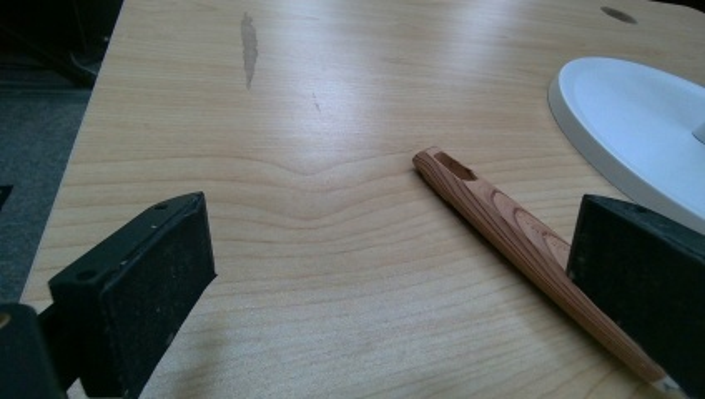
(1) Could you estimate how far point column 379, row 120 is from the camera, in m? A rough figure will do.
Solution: Depth: 0.20 m.
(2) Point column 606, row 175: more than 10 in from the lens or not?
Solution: No.
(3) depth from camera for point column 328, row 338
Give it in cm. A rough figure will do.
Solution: The depth is 12 cm.
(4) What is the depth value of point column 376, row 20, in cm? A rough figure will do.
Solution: The depth is 29 cm.
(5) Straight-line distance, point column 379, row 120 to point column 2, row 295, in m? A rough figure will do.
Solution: Close to 0.82 m.
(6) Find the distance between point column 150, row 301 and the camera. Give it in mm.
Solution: About 65 mm.
